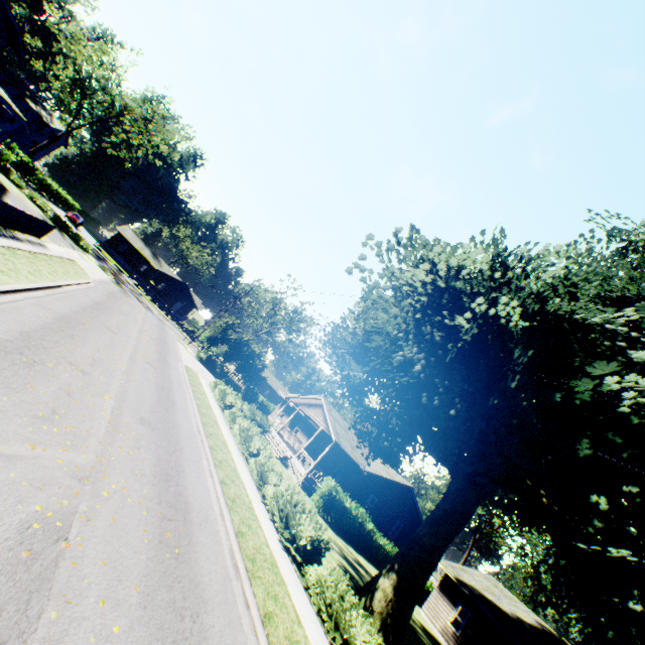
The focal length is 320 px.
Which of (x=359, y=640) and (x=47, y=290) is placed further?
(x=47, y=290)

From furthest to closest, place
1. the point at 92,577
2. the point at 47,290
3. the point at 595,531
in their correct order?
the point at 47,290 > the point at 595,531 > the point at 92,577

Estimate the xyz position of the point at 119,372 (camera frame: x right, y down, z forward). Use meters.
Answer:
(-7.94, 1.95, 12.61)

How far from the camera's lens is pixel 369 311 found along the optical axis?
18719 mm

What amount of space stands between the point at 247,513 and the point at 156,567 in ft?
19.6

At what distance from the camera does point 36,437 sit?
5965 millimetres

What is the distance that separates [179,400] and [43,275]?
27.2ft

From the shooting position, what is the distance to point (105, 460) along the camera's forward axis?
23.5ft

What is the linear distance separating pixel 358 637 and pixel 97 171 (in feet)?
318

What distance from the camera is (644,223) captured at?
1725 cm

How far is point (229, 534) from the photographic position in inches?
360

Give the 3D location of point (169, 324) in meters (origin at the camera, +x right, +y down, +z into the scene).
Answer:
(-22.65, 0.22, 47.84)

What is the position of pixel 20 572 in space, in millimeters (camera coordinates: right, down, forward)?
(-3652, 3030, 3902)

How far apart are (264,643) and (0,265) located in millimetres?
13810

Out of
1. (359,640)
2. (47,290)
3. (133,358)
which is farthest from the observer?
(133,358)

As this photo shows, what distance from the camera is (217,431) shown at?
57.1 ft

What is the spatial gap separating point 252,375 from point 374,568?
27431 millimetres

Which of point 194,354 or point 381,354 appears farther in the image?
point 194,354

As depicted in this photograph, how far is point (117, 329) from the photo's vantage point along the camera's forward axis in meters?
18.2

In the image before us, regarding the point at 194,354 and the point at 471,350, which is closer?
the point at 471,350

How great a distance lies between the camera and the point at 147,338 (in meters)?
23.5

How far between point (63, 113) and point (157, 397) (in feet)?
183

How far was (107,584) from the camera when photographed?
15.6ft
